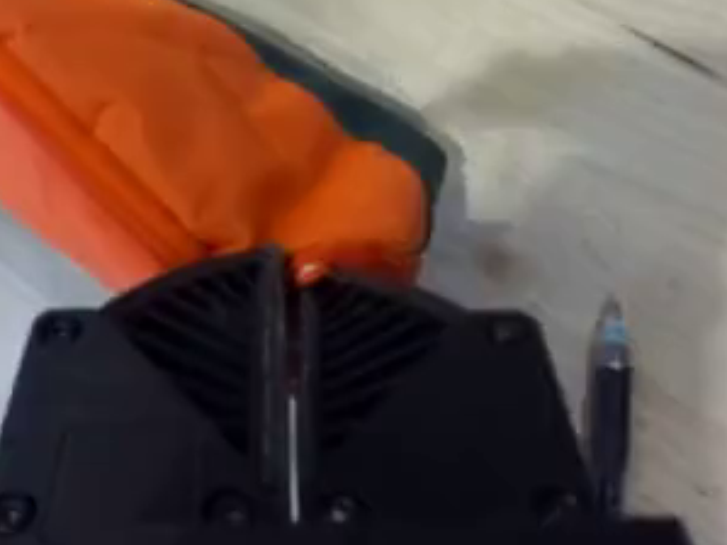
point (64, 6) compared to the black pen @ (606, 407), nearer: point (64, 6)
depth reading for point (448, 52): 29.1cm
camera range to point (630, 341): 29.6cm
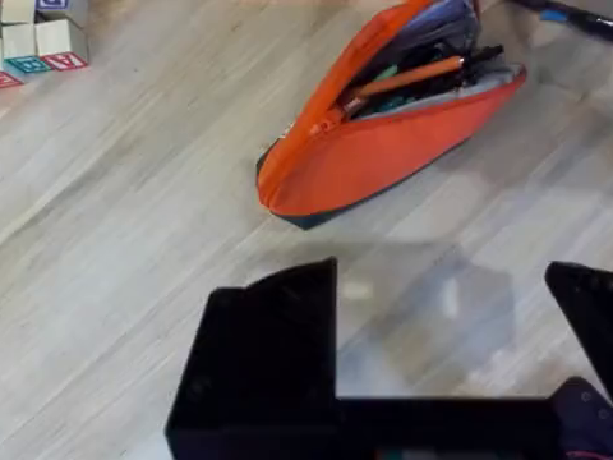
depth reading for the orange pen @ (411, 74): 37.4cm
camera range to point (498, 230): 40.1cm
